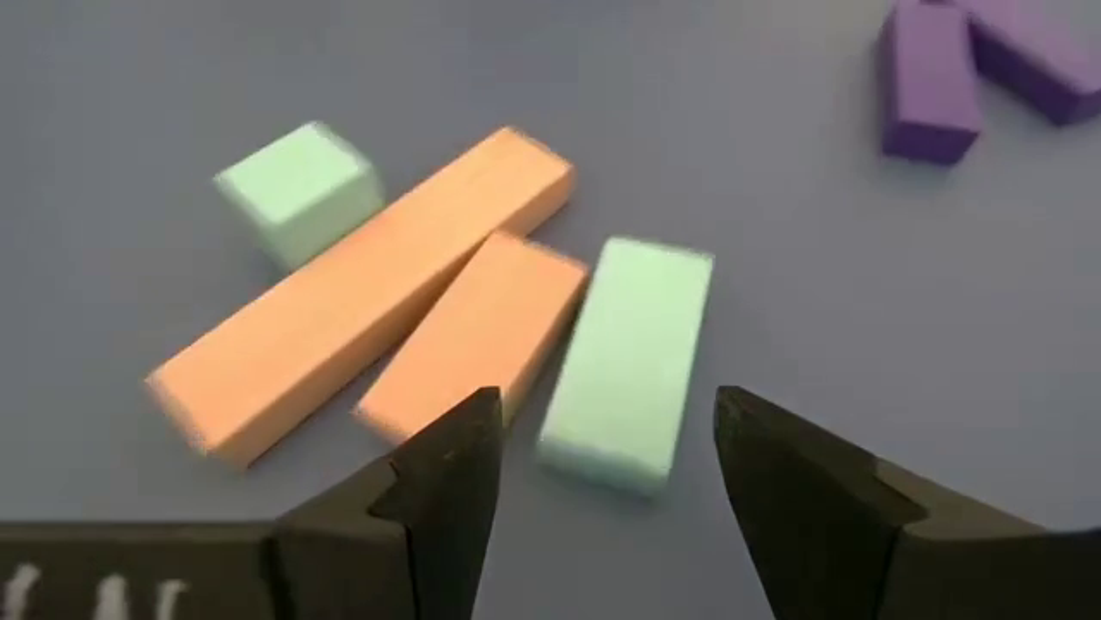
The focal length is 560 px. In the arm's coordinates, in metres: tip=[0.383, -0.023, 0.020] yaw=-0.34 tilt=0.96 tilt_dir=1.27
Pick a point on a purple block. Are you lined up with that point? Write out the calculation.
Purple block: pixel (926, 66)
Where the gripper would land if it went straight down: (604, 436)
Gap right in the image ≈ 0.118 m
Gap up in the image ≈ 0.133 m
Image right, in the arm's axes = (cos(yaw), sin(yaw)) = (cos(-0.34), sin(-0.34)) = (0.943, -0.333)
Image up, in the arm's axes = (-sin(yaw), cos(yaw)) = (0.333, 0.943)
Move = gap right · image right + gap up · image up = 0.118 · (0.943, -0.333) + 0.133 · (0.333, 0.943) = (0.156, 0.086) m
Target = tip + move = (0.383, -0.023) + (0.156, 0.086) = (0.539, 0.063) m
Length of the move = √(0.156² + 0.086²) = 0.178 m
Lined up (within 0.02 m)? 0.178 ≥ 0.02, so no
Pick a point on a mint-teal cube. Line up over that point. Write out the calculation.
Mint-teal cube: pixel (303, 186)
Where the gripper would land if it went straight down: (604, 436)
Gap right in the image ≈ -0.076 m
Gap up in the image ≈ 0.063 m
Image right, in the arm's axes = (cos(yaw), sin(yaw)) = (cos(-0.34), sin(-0.34)) = (0.943, -0.333)
Image up, in the arm's axes = (-sin(yaw), cos(yaw)) = (0.333, 0.943)
Move = gap right · image right + gap up · image up = -0.076 · (0.943, -0.333) + 0.063 · (0.333, 0.943) = (-0.051, 0.085) m
Target = tip + move = (0.383, -0.023) + (-0.051, 0.085) = (0.332, 0.062) m
Length of the move = √((-0.051)² + 0.085²) = 0.099 m
Lined up already (within 0.02 m)? 0.099 ≥ 0.02, so no
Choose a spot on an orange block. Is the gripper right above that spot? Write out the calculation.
Orange block: pixel (246, 381)
Where the gripper would land if it went straight down: (604, 436)
Gap right in the image ≈ -0.084 m
Gap up in the image ≈ 0.014 m
Image right, in the arm's axes = (cos(yaw), sin(yaw)) = (cos(-0.34), sin(-0.34)) = (0.943, -0.333)
Image up, in the arm's axes = (-sin(yaw), cos(yaw)) = (0.333, 0.943)
Move = gap right · image right + gap up · image up = -0.084 · (0.943, -0.333) + 0.014 · (0.333, 0.943) = (-0.075, 0.041) m
Target = tip + move = (0.383, -0.023) + (-0.075, 0.041) = (0.308, 0.018) m
Length of the move = √((-0.075)² + 0.041²) = 0.085 m
Lined up (within 0.02 m)? 0.085 ≥ 0.02, so no
